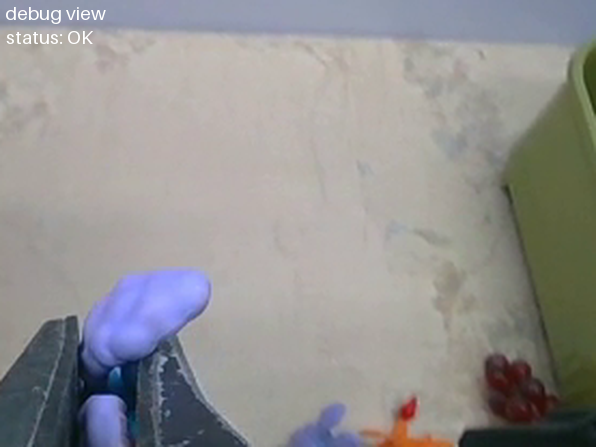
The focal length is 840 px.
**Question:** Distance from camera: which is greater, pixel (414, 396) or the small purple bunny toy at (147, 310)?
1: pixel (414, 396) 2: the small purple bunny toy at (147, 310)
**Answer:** 1

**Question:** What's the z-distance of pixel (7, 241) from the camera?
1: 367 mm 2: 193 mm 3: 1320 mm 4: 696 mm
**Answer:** 4

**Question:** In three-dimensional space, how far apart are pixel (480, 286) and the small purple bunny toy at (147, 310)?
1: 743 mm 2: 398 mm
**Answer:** 1

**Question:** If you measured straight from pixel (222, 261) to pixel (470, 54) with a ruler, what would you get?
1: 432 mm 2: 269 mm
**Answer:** 1

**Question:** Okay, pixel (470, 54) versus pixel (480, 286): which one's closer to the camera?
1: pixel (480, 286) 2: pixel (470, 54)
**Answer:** 1

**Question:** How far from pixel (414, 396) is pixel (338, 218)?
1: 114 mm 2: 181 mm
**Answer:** 2

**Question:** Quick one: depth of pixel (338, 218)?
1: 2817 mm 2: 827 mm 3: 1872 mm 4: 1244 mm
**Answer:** 2

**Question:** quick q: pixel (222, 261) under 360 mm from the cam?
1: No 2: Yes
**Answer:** 1

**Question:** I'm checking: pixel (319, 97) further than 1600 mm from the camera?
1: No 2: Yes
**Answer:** 1

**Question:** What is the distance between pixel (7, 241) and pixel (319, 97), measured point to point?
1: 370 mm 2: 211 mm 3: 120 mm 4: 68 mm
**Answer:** 1

